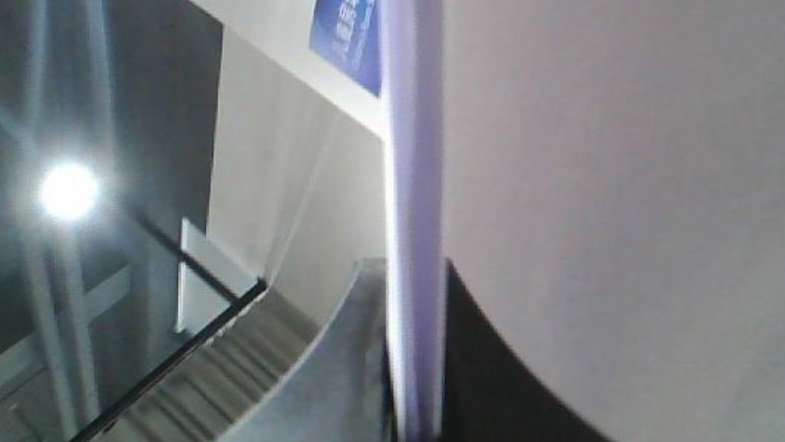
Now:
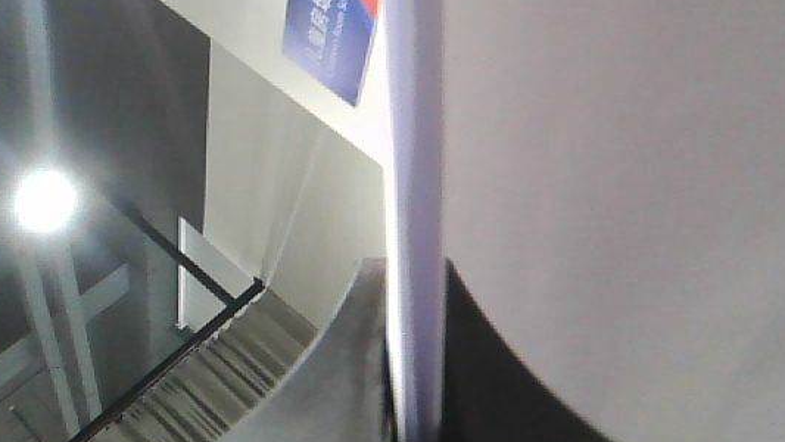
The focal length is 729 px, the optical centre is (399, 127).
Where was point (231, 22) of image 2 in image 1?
[260, 18]
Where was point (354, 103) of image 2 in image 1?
[377, 94]
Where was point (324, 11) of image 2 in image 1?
[353, 6]
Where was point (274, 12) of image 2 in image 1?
[303, 7]
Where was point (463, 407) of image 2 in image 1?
on the gripper
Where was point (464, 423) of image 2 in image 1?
on the gripper
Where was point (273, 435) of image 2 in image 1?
on the gripper
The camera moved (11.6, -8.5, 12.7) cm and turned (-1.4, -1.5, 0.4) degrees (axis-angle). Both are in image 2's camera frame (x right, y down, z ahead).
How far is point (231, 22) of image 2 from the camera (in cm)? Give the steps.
Match in image 1: (260, 18)
Lens distortion: small
Corrected for the turn = (260, 18) rotated by (1.4, 1.5, -0.4) degrees = (278, 1)
Shift in x = 278 − 231 = 47 px
Pixels from centre = 278 − 399 = -121 px
Depth = (focal length × move right − pixels from centre × move ahead) / shift = (729 × 11.6 − (-121) × 12.7) / 47 = (8456.4 − (-1536.7)) / 47 = 9993.1 / 47 = 212.6 cm
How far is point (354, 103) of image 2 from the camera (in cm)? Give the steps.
Match in image 1: (377, 94)
Lens distortion: small
Corrected for the turn = (377, 94) rotated by (1.4, 1.5, -0.4) degrees = (396, 76)
Shift in x = 396 − 354 = 42 px
Pixels from centre = 396 − 399 = -3 px
Depth = (focal length × move right − pixels from centre × move ahead) / shift = (729 × 11.6 − (-3) × 12.7) / 42 = (8456.4 − (-38.1)) / 42 = 8494.5 / 42 = 202.2 cm
